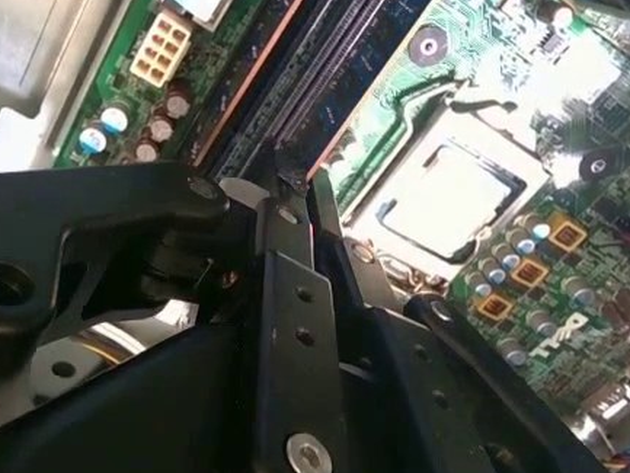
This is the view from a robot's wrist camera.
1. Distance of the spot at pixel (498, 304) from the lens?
22.4 cm
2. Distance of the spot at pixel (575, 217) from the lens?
21.2 cm
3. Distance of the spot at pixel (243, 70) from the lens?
15.1 cm
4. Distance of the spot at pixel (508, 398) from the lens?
10.0 cm
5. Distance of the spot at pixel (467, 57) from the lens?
17.6 cm
